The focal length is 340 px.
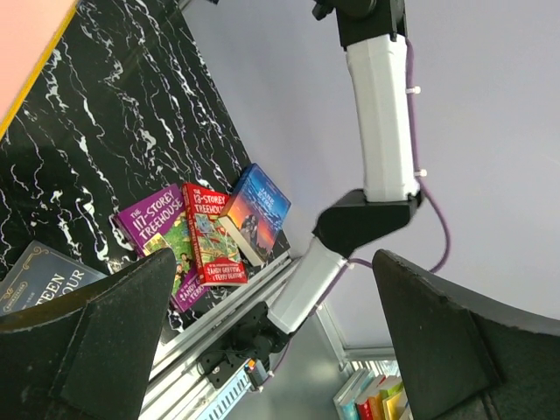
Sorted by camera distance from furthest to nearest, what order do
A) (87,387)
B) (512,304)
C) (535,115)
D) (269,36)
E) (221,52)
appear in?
1. (221,52)
2. (269,36)
3. (512,304)
4. (535,115)
5. (87,387)

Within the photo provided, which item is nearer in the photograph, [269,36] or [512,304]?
[512,304]

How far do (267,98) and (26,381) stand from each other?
822mm

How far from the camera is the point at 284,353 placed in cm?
74.9

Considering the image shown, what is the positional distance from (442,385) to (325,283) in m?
0.400

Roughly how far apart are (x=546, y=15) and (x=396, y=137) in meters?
0.399

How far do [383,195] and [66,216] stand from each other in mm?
454

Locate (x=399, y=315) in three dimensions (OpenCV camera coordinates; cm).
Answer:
(4.2, 3.6, 12.1)

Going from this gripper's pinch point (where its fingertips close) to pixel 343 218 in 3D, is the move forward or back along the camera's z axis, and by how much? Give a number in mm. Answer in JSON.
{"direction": "forward", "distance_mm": 269}

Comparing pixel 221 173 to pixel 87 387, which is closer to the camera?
pixel 87 387

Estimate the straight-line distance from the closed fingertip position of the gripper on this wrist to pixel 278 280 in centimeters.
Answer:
68.7

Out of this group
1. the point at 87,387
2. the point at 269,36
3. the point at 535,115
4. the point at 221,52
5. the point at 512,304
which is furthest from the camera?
the point at 221,52

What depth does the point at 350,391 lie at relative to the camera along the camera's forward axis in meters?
0.844

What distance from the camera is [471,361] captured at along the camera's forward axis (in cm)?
7.7

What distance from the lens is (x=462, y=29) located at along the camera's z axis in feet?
1.938

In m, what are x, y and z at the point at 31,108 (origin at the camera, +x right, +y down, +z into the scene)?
(-0.380, -0.159, 0.514)

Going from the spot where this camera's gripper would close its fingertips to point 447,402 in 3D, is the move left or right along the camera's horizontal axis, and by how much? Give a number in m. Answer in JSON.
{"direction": "right", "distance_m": 0.045}

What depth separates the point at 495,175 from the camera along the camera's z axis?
63.8cm

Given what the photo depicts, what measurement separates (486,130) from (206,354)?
25.72 inches

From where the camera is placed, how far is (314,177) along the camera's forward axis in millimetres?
829

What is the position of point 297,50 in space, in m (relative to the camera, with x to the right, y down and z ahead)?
(0.037, -0.360, 0.749)

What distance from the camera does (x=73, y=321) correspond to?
0.074 m

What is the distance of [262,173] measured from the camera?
843 millimetres

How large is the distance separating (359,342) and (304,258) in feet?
1.768

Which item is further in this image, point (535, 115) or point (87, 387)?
point (535, 115)

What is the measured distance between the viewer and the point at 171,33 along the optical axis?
79.3 cm

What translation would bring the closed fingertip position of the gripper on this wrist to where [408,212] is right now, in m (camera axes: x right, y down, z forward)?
(0.142, -0.020, 0.227)
